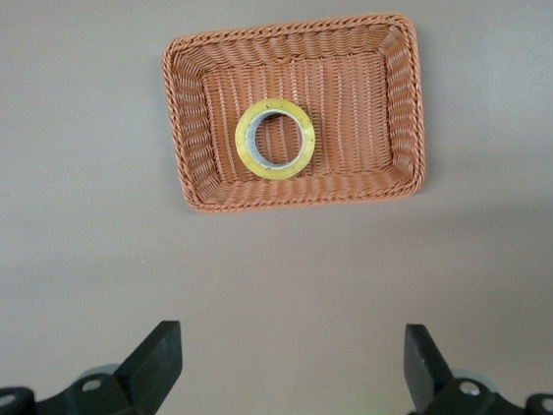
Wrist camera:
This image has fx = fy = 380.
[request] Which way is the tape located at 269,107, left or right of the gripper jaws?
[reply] Left.
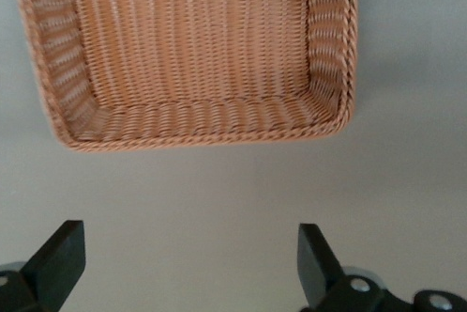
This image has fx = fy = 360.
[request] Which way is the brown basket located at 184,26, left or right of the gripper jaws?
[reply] Left.
